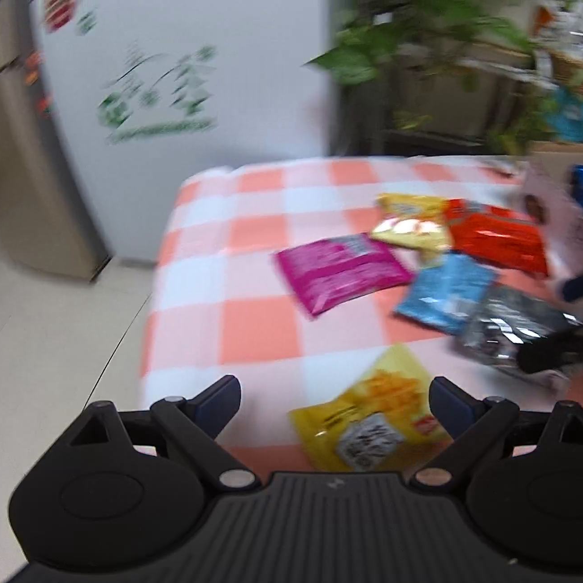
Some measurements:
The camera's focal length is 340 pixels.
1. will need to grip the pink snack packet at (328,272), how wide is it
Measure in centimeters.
I'd put it at 8.4 cm.
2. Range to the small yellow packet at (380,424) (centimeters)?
17.1 cm.
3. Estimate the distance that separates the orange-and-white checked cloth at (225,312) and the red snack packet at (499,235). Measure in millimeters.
About 226 mm apart.
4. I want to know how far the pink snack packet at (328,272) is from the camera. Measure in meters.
About 0.244 m.
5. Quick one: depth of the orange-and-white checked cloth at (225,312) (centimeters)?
Roughly 23.5 cm.
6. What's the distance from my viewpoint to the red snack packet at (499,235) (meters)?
0.252 m.
